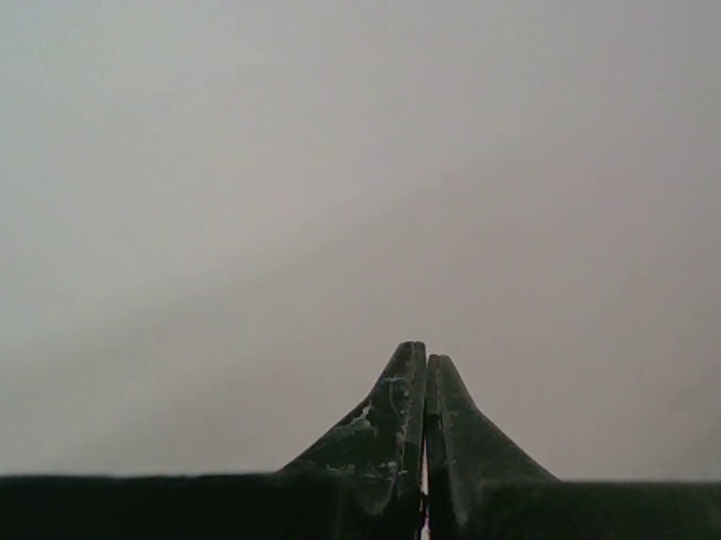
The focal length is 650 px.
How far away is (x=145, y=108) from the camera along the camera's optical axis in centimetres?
40.5

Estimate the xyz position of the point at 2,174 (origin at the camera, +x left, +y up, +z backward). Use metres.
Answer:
(0.201, 0.054, -0.385)

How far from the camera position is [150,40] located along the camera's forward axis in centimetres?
39.7

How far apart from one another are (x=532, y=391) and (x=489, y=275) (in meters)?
0.13

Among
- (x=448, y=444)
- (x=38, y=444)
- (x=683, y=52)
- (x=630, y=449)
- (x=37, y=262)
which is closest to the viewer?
(x=448, y=444)

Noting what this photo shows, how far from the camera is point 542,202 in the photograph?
54.4cm

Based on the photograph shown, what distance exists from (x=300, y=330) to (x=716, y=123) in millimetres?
455

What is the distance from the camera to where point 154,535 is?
3.4 cm

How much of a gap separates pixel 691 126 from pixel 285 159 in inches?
15.80

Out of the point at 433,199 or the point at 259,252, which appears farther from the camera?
the point at 433,199

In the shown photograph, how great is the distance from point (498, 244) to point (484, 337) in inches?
3.24

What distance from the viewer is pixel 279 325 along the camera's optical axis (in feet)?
1.56

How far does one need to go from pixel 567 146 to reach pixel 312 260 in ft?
0.79

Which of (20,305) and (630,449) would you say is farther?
(630,449)

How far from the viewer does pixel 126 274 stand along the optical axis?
1.394ft

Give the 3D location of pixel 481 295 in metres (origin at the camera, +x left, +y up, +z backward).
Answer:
(-0.103, -0.022, -0.542)

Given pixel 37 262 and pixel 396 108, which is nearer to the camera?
pixel 37 262

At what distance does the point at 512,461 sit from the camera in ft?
0.27

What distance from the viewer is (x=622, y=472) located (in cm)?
68.0

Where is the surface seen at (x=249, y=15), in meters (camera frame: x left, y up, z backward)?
(0.068, 0.159, -0.414)

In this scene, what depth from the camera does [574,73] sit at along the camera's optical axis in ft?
1.72

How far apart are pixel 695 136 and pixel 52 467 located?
607 millimetres

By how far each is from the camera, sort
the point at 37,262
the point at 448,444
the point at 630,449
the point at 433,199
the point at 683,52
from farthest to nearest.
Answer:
the point at 630,449 > the point at 683,52 > the point at 433,199 > the point at 37,262 > the point at 448,444
